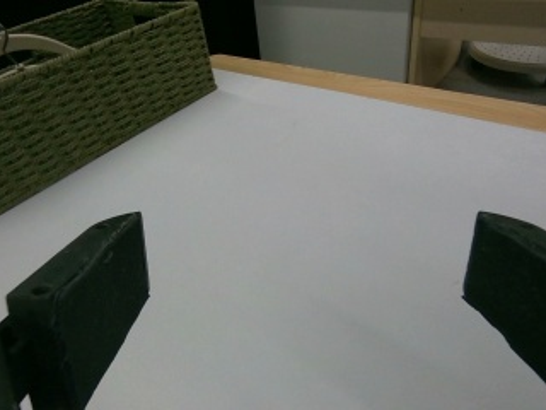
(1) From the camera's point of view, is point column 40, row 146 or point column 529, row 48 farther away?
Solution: Point column 529, row 48.
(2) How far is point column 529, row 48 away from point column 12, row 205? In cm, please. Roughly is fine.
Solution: Around 201 cm.
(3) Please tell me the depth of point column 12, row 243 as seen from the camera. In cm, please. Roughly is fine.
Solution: Around 36 cm.
